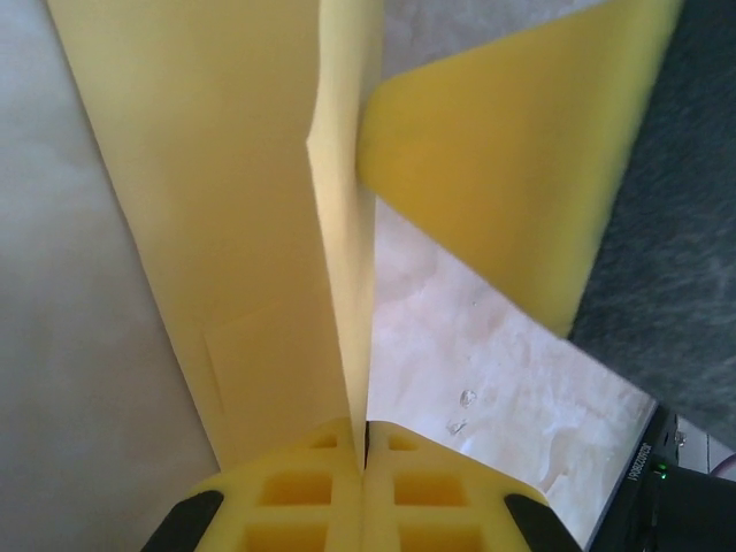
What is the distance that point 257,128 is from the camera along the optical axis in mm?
79

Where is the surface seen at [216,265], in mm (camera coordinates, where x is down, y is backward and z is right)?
(-3, -83, -26)

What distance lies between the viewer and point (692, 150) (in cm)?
4.1

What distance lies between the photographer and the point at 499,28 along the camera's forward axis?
6.54 inches

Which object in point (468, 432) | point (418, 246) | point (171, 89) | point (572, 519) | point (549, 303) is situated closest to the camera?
point (549, 303)

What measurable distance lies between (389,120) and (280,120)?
0.025 metres

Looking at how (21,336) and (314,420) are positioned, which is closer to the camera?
(21,336)

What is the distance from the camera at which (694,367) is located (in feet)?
0.151

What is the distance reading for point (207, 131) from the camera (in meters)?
0.077

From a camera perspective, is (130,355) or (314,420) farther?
(314,420)

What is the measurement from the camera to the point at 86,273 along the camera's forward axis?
0.073 m

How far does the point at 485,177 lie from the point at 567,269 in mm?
14

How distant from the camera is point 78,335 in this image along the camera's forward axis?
7.3 cm

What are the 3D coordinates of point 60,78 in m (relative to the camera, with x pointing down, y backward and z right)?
(-0.031, -0.070, -0.047)

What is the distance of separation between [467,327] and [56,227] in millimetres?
123

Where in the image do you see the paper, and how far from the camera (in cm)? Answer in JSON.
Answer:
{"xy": [231, 207], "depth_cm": 8.2}

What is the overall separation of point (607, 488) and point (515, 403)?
0.505 ft

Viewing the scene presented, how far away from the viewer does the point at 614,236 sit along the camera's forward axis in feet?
0.149
